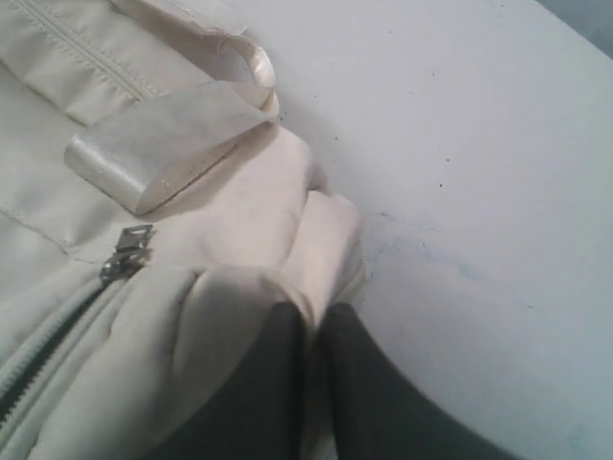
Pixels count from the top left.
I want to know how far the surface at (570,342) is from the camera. about 384 millimetres
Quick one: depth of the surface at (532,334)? about 380 millimetres
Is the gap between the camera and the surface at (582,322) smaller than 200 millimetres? no
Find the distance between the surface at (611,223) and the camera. about 426 millimetres
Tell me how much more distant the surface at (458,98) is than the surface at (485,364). about 68 millimetres
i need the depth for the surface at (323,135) about 391 millimetres
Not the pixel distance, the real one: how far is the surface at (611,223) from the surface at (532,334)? about 132 millimetres
